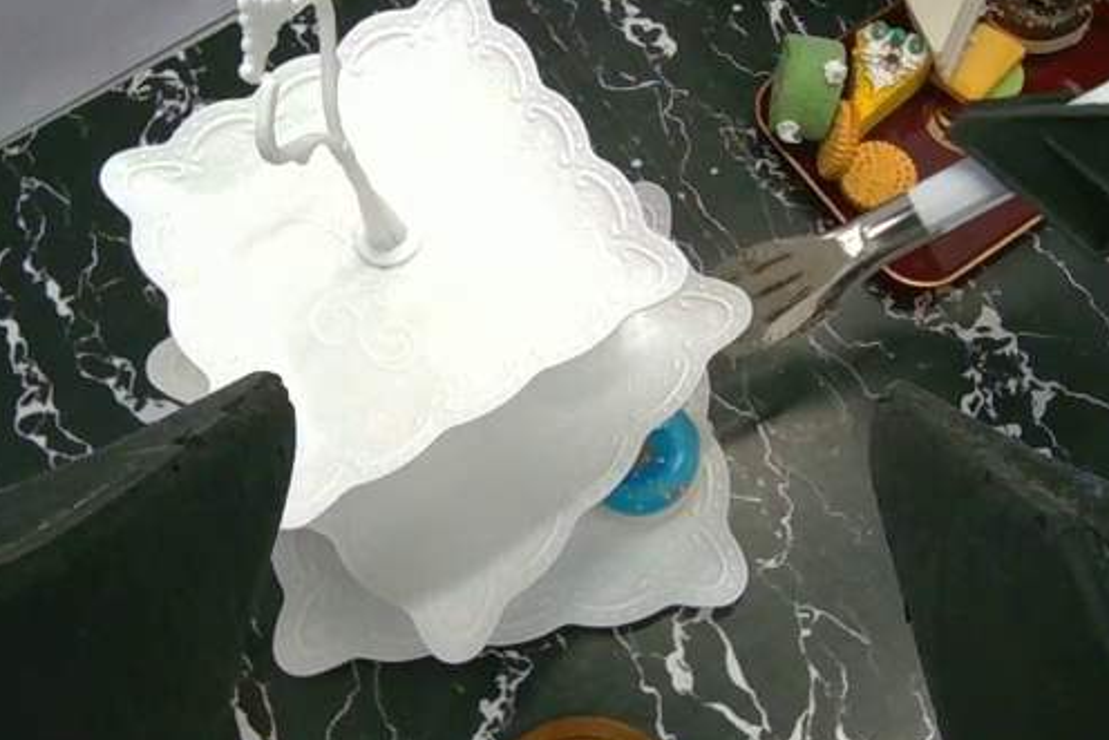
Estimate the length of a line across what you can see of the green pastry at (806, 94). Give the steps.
Actual size: about 6.1 cm
Opposite edges: (795, 141), (820, 39)
Apparent size = sqrt((820 - 795)^2 + (141 - 39)^2) = 105 px
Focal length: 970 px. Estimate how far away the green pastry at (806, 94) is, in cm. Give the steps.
Depth = focal length * actual size / apparent size = 970 * 6.1 / 105 = 56.4 cm
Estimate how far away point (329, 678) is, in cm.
50.6
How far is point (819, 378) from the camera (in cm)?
55.3
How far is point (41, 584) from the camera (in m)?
0.082
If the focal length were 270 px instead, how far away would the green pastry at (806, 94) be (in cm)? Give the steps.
Depth = focal length * actual size / apparent size = 270 * 6.1 / 105 = 15.7 cm
